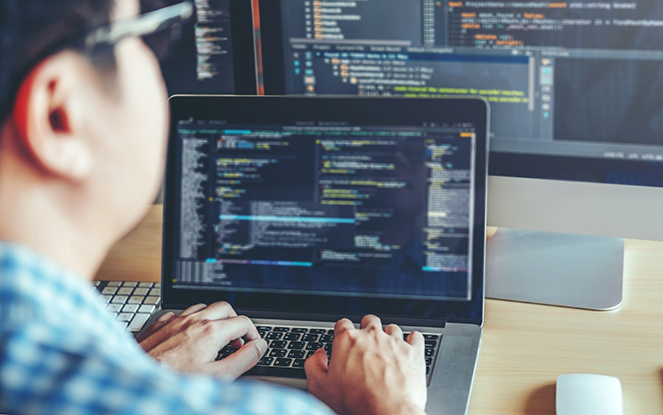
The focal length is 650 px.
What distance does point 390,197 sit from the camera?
78cm

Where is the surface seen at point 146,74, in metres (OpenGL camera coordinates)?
(-0.12, 0.09, -0.42)

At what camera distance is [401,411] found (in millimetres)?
567

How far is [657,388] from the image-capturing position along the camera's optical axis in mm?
655

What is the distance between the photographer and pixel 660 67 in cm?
72

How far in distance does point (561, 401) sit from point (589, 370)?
10 centimetres

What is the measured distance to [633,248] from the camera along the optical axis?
96cm

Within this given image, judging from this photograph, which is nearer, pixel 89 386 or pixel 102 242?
pixel 89 386

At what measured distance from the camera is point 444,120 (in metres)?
0.76

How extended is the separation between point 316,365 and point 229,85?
1.48 feet

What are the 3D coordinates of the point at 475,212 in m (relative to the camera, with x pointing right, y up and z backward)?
(0.17, -0.01, -0.76)

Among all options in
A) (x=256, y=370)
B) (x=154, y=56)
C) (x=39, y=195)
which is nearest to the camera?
(x=39, y=195)

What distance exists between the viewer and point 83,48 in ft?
1.14

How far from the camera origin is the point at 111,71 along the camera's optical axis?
0.37 m

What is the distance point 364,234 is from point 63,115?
49cm

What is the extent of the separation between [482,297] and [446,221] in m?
0.10

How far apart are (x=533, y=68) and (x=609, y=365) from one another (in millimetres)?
349

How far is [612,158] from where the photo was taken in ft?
2.51

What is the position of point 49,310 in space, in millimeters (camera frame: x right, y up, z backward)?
(-136, -50, -313)

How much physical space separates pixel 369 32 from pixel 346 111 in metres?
0.12

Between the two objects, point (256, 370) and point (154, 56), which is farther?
point (256, 370)

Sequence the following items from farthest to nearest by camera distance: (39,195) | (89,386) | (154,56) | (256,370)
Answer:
(256,370), (154,56), (39,195), (89,386)

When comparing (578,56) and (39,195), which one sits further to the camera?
(578,56)
